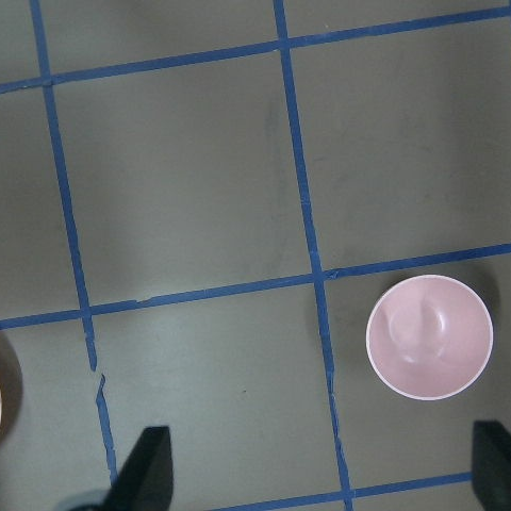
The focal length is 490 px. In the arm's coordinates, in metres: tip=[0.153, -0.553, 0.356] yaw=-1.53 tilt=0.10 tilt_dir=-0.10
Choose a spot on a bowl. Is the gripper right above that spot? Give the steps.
Bowl: pixel (430, 325)
Spot straight below the gripper: (292, 309)
Gap right in the image: about 0.143 m
Gap up in the image: about -0.019 m
Image right, in the arm's axes = (cos(yaw), sin(yaw)) = (cos(-1.53), sin(-1.53)) = (0.041, -0.999)
Image up, in the arm's axes = (-sin(yaw), cos(yaw)) = (0.999, 0.041)
Move = gap right * image right + gap up * image up = 0.143 * (0.041, -0.999) + (-0.019) * (0.999, 0.041) = (-0.013, -0.144) m
New position = tip + move = (0.153, -0.553) + (-0.013, -0.144) = (0.140, -0.697) m
Length of the move = sqrt((-0.013)^2 + (-0.144)^2) = 0.145 m
Lined up (within 0.02 m)? 0.145 >= 0.02, so no
